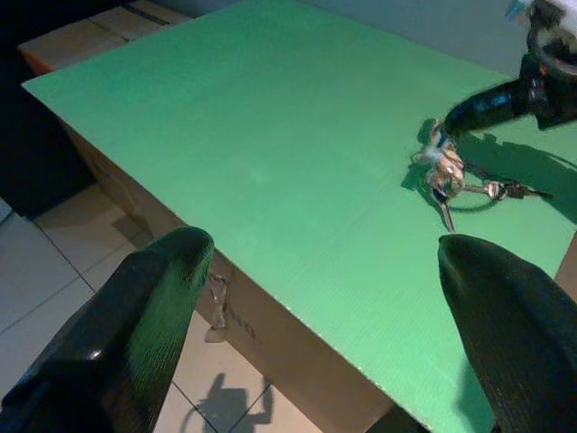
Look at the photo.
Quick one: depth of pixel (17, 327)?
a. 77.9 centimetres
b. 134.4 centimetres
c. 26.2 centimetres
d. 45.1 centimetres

a

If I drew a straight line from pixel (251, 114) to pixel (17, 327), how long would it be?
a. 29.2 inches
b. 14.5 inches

a

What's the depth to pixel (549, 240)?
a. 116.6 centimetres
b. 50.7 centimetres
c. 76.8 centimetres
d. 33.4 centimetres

d

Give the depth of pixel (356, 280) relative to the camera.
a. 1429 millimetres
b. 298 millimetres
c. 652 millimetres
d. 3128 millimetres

b

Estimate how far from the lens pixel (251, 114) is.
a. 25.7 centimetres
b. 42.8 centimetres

b

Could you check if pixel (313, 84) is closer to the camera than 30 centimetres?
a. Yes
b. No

b

